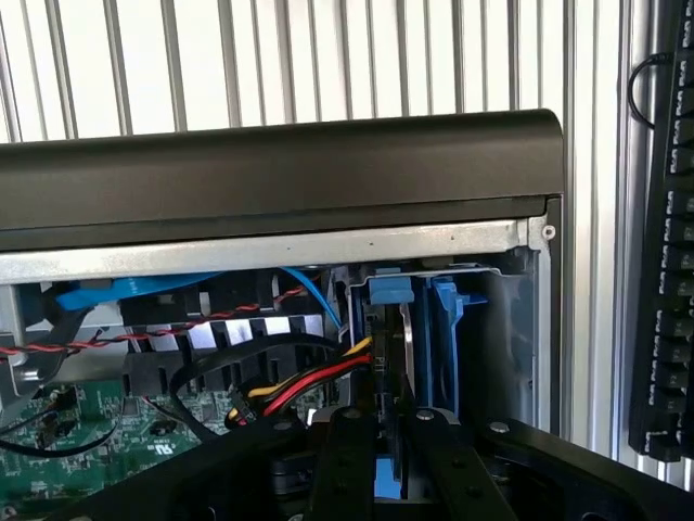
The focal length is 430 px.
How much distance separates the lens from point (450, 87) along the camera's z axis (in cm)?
30.6

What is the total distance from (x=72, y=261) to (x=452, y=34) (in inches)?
11.10

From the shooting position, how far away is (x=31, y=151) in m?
0.144

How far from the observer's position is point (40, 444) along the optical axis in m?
0.304

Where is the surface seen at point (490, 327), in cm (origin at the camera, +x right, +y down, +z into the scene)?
(6.9, 3.0, 20.3)

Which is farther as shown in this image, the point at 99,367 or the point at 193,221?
the point at 99,367

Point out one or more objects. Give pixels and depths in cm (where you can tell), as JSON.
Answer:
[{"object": "blue carriers", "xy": [444, 327], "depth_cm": 19.5}, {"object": "disk", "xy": [386, 368]}]

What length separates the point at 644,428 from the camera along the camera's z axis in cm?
32.2

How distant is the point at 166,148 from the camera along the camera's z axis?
0.469 feet

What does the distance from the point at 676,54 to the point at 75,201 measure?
1.175 ft

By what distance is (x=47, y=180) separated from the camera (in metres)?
0.141

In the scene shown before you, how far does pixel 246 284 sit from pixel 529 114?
0.473 feet

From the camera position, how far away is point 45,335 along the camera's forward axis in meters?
0.174

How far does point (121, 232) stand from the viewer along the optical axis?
0.144m

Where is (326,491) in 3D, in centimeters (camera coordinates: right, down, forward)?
(-0.3, 3.9, 7.4)

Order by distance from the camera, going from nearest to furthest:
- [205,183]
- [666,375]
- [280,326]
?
[205,183] → [280,326] → [666,375]

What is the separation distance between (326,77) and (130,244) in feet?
0.697

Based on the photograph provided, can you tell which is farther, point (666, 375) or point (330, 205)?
point (666, 375)
